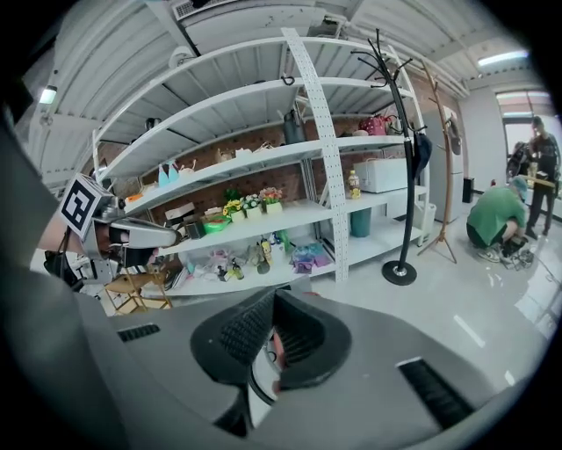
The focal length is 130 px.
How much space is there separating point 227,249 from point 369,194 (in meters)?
1.474

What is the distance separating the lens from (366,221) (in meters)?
1.061

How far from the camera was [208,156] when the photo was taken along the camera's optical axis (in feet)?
4.018

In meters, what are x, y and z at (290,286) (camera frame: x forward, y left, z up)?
(0.565, -0.053, -0.276)

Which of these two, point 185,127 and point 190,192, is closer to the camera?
point 185,127

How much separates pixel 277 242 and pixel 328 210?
486 mm

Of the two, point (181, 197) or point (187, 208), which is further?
point (181, 197)

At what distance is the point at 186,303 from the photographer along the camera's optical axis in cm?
105.4

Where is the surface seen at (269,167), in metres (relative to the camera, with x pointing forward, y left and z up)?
(1.225, 0.090, 0.553)

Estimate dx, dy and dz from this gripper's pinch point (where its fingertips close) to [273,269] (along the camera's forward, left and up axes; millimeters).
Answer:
(949, 33, -313)

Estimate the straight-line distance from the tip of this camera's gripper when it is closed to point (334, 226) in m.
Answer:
0.810

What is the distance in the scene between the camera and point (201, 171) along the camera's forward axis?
0.682 meters

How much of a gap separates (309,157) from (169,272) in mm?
1825

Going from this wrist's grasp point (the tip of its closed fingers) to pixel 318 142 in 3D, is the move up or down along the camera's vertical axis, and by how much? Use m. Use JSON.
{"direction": "up", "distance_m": 0.514}

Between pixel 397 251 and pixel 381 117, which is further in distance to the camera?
pixel 397 251

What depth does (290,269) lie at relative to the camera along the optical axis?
1013 millimetres

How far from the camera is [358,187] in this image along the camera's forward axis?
844 mm

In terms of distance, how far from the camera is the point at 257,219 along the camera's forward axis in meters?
0.991

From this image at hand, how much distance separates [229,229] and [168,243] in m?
0.743

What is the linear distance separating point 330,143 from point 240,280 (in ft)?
3.788

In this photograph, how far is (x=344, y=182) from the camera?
1.363m

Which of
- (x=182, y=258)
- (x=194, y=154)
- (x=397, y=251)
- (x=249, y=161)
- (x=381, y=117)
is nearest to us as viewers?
(x=249, y=161)

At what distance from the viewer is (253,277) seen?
3.327 feet

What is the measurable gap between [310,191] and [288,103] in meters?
0.809

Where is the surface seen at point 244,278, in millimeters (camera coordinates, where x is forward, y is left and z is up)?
(1021, 275, -435)

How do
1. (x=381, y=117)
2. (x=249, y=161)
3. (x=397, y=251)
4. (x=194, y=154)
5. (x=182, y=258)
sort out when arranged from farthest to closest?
(x=182, y=258) > (x=194, y=154) > (x=397, y=251) > (x=381, y=117) > (x=249, y=161)

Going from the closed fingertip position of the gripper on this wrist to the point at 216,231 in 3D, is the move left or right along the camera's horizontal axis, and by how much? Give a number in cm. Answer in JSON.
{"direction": "left", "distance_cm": 44.1}
